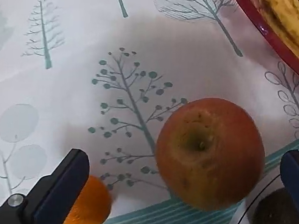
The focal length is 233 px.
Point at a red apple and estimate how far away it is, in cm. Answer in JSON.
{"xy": [209, 152], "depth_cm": 11.3}
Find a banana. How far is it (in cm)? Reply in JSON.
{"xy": [295, 23], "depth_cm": 16.3}
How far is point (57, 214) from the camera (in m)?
0.074
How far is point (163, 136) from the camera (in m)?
0.128
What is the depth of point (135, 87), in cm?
18.2
